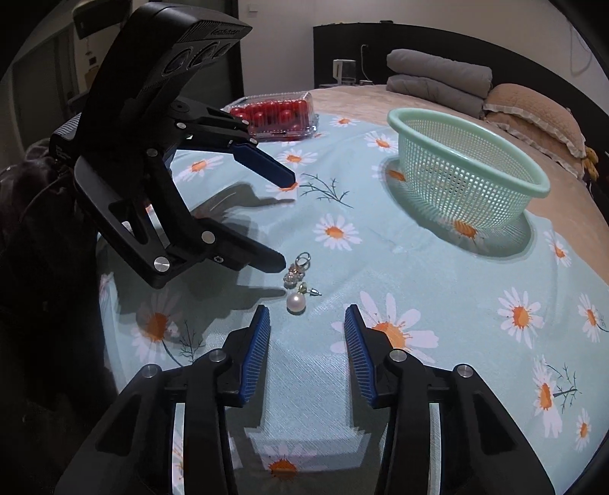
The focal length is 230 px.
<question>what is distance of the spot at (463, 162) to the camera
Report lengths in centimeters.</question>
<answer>I'd estimate 13.9 cm.</answer>
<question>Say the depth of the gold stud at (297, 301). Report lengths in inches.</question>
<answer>Looks like 5.6 in.</answer>
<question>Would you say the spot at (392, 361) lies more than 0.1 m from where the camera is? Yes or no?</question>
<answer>No.</answer>
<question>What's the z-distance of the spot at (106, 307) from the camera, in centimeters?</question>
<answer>16.2 cm.</answer>
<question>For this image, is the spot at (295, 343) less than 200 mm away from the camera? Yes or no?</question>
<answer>Yes.</answer>
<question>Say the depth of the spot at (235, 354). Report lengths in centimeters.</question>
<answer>Estimated at 8.1 cm.</answer>
